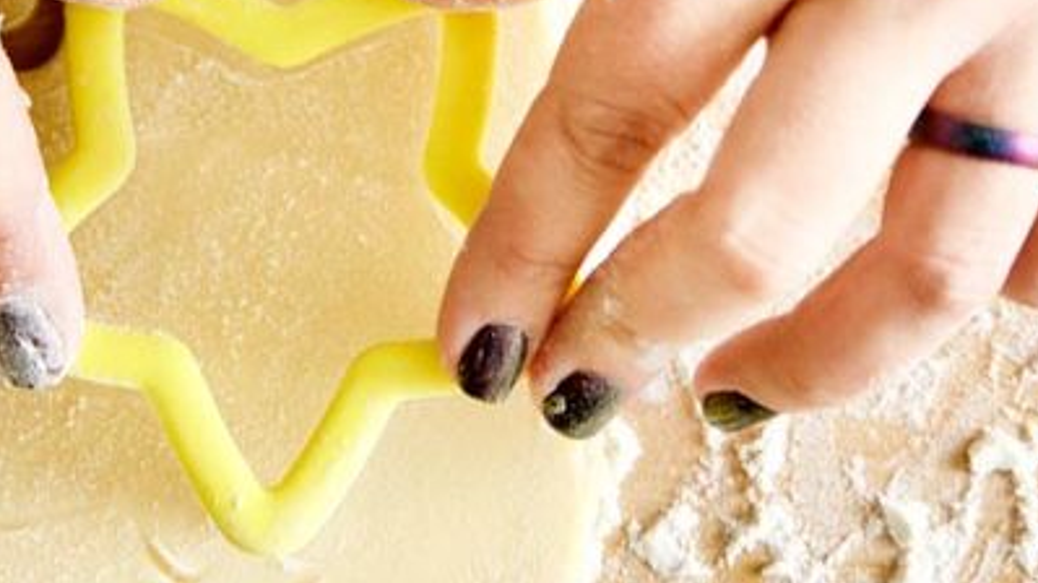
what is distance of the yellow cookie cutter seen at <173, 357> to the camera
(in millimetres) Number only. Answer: 425
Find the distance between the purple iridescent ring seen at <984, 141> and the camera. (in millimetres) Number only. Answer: 384
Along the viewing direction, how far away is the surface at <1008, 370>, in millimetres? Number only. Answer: 462
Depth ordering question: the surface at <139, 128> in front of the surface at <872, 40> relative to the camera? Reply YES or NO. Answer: NO
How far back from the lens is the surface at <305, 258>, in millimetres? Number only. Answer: 444
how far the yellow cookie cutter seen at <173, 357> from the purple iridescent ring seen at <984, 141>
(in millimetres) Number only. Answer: 118
